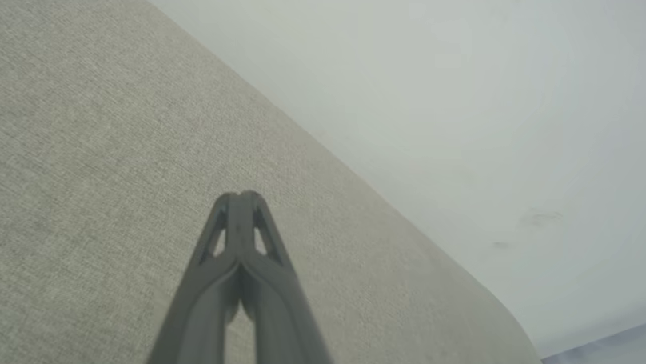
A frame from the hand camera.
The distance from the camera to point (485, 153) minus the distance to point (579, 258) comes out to -7 inches.
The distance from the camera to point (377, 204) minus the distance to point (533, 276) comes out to -19 inches.
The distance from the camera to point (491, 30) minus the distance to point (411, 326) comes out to 10 inches.
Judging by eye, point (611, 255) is 37 inches from the camera.
